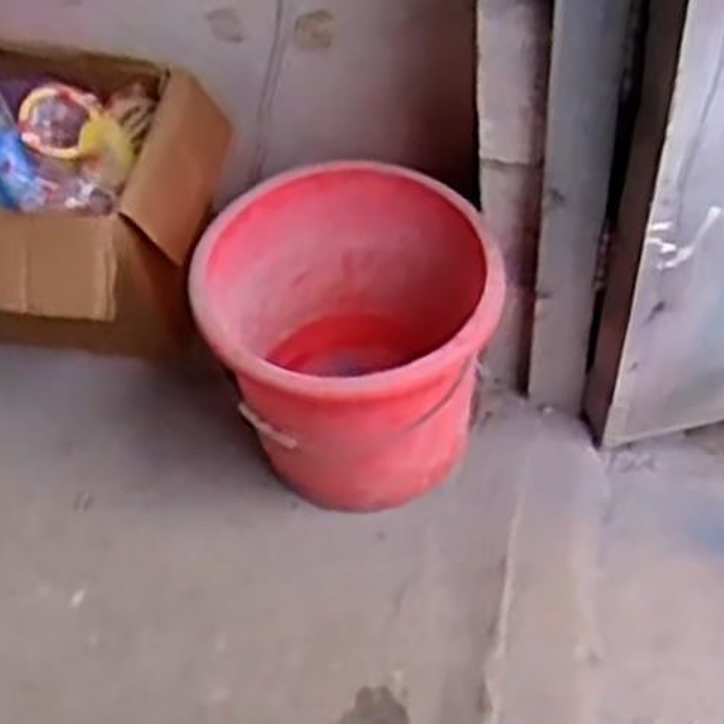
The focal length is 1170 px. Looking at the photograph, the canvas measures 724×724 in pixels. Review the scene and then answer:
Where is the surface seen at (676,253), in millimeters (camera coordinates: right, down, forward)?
(376, -130, 1392)

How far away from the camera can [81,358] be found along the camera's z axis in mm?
1770

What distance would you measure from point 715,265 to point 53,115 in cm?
91.4

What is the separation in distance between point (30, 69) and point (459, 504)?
881 millimetres

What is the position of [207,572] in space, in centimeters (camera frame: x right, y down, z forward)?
(-21.5, 29.4, 165.2)

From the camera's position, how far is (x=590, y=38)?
4.233ft

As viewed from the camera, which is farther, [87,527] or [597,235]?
[87,527]

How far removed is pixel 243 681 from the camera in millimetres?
1561

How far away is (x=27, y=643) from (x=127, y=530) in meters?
0.202

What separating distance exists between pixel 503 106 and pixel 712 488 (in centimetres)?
69.3

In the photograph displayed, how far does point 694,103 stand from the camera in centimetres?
125.4

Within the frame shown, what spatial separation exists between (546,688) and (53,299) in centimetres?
82.1

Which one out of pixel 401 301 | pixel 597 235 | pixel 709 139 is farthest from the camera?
pixel 401 301

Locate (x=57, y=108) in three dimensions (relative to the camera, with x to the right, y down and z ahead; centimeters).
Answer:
(-40.6, -33.8, 169.5)

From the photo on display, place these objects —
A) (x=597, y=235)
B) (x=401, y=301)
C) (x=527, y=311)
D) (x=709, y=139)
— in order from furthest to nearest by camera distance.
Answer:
(x=401, y=301) → (x=527, y=311) → (x=597, y=235) → (x=709, y=139)

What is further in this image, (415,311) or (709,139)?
(415,311)

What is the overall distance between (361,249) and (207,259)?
0.283 meters

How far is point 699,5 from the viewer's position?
1145 mm

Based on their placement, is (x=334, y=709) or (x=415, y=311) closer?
(x=334, y=709)

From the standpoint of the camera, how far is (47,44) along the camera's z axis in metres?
1.847

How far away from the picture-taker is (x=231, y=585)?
64.78 inches

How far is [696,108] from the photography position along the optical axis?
125.9cm

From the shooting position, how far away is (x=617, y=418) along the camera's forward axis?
169.9 centimetres
